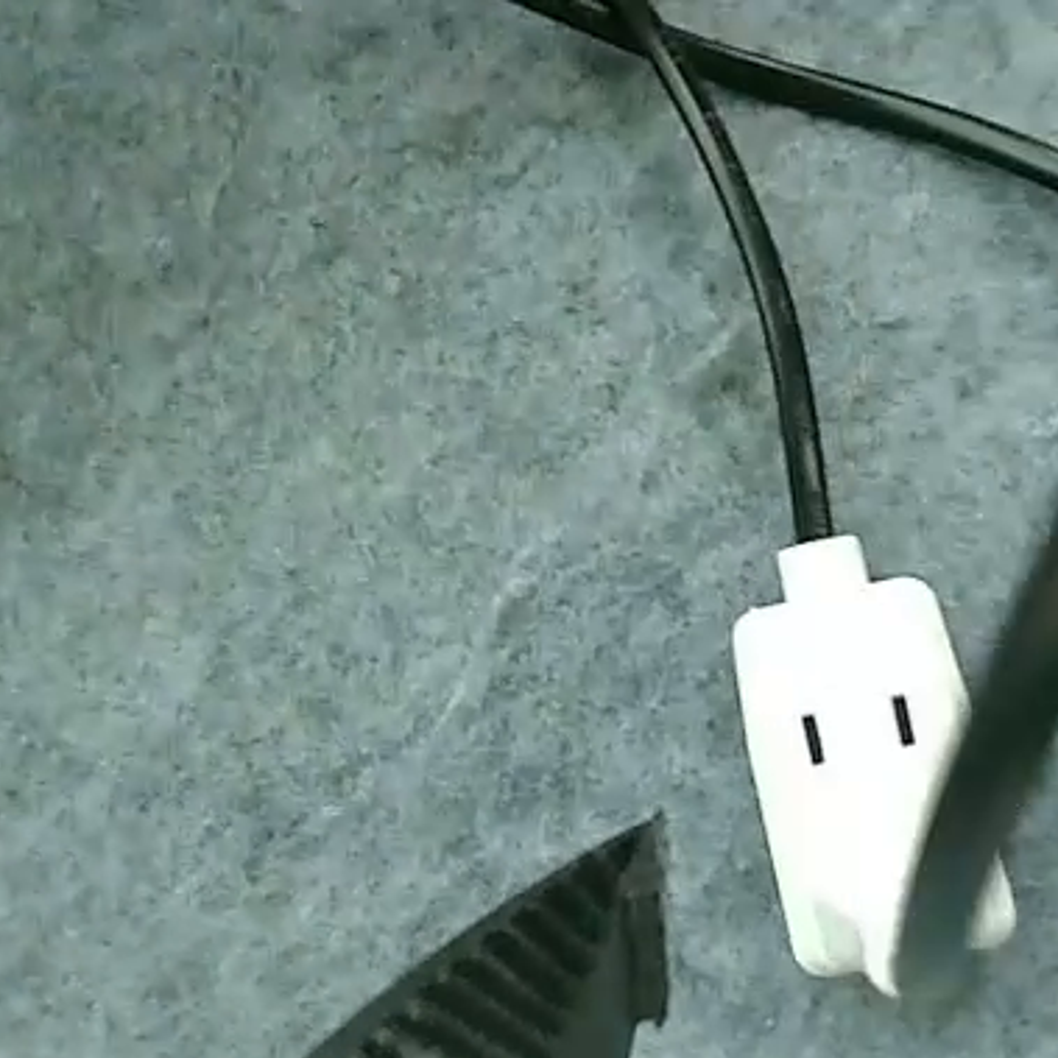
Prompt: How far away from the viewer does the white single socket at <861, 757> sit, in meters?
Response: 0.163

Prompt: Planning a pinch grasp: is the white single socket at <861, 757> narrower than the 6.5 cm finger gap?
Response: Yes

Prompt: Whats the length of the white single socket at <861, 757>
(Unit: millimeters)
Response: 55

